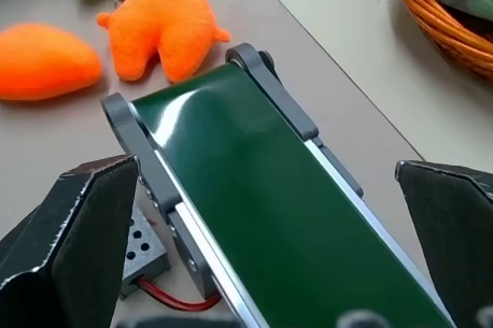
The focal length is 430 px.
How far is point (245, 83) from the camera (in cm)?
29.7
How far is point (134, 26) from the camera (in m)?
0.352
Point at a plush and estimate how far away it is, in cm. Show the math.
Position in the image: (32, 61)
Edges: (38, 24), (38, 99)
Span in the image = 99 - 24 = 75 px
True span ≈ 6.1 cm
Distance = focal length × true span / span in the image = 430 × 6.1 / 75 = 35.0 cm
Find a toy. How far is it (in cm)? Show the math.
Position in the image: (166, 16)
Edges: (114, 62), (208, 4)
Span in the image = √((208 - 114)² + (62 - 4)²) = 110 px
True span ≈ 9.5 cm
Distance = focal length × true span / span in the image = 430 × 9.5 / 110 = 37.1 cm
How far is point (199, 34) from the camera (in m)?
0.355
